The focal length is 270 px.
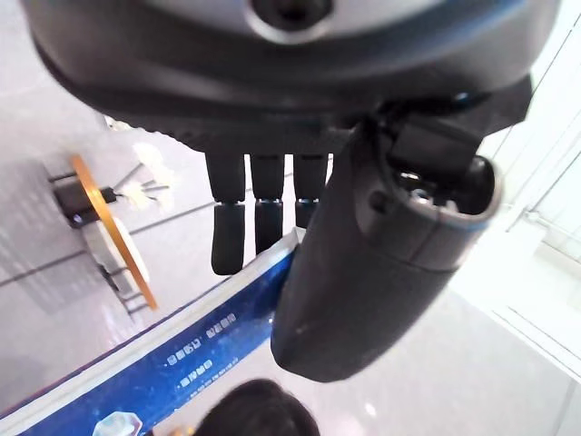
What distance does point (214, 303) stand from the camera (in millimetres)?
112

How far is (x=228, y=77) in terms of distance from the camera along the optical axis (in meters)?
0.04

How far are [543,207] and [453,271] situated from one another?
198.1cm

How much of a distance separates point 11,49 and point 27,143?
11.4 centimetres

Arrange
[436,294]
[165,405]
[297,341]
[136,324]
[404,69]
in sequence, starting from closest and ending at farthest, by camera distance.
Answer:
[404,69], [436,294], [297,341], [165,405], [136,324]

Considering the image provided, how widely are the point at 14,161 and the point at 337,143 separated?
0.47 m

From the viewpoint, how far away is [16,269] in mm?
446

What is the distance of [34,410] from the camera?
0.299ft

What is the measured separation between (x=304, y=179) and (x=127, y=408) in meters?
0.12

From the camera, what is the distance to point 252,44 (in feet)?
0.13

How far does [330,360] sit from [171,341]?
64 millimetres

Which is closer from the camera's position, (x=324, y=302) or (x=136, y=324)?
(x=324, y=302)

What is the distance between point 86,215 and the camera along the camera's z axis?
351mm

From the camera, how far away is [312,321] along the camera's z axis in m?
0.07

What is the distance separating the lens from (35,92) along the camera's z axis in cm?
33.6

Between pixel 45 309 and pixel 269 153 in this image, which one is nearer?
pixel 269 153

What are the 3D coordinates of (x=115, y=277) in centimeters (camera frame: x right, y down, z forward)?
(-28.8, 8.2, 44.2)

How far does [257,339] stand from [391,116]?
0.11 metres

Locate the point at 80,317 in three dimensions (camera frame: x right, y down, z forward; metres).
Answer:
(-0.463, 0.197, 0.591)

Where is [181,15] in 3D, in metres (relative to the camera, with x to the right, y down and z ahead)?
(-0.015, -0.029, 0.037)

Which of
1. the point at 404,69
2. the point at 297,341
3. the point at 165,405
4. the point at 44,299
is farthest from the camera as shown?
the point at 44,299

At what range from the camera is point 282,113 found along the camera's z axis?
0.05m

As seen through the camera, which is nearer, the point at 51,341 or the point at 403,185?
the point at 403,185
